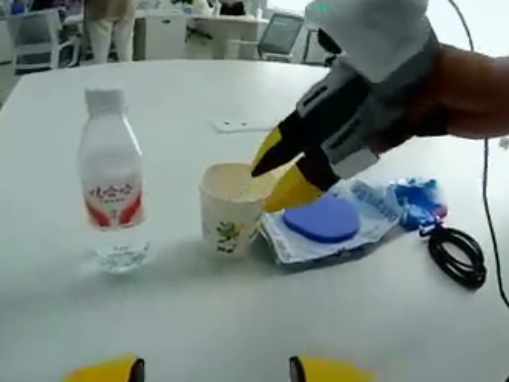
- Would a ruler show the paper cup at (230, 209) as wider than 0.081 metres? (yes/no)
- no
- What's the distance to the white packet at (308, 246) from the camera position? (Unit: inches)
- 13.8 inches.
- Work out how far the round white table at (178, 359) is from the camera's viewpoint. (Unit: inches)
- 9.4 inches, roughly.
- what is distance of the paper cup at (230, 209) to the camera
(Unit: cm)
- Around 28.2 centimetres.
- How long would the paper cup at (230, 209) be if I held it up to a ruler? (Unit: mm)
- About 90 millimetres, I think.
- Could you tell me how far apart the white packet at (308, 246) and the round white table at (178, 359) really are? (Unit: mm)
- Around 192 millimetres.
